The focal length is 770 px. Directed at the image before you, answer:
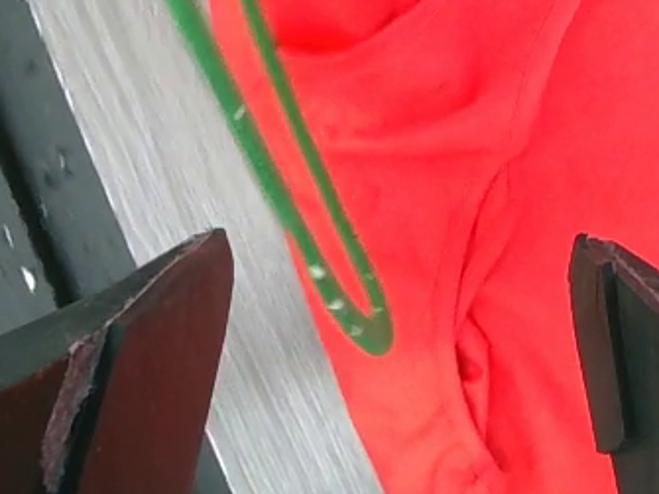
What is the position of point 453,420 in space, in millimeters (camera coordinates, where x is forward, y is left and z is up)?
(356, -57, -78)

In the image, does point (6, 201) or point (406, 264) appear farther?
point (6, 201)

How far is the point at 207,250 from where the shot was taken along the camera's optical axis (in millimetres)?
138

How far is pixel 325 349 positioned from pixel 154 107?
14.6 cm

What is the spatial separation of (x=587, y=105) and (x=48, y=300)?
28.1cm

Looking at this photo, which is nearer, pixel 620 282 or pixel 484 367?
pixel 620 282

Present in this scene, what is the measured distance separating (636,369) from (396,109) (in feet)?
0.847

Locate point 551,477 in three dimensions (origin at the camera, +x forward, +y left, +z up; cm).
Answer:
(37.2, -10.7, -11.0)

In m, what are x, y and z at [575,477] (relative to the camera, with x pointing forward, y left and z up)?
(0.371, -0.119, -0.111)

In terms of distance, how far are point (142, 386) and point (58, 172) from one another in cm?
32.3

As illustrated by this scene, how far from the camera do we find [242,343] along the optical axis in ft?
1.284

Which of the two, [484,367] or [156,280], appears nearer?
[156,280]

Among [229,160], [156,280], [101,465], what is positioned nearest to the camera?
[101,465]

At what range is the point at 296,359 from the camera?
0.389 m

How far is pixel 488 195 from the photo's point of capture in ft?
1.185

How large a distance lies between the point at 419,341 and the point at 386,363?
0.76 inches

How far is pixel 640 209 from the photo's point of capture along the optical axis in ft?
1.191

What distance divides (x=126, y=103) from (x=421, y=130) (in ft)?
0.487

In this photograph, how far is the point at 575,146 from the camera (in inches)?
14.31

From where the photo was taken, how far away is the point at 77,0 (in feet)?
1.283

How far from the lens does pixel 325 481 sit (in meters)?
0.391

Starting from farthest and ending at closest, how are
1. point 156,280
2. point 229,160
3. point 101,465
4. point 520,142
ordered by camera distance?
1. point 229,160
2. point 520,142
3. point 156,280
4. point 101,465

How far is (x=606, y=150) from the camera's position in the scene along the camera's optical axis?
363mm
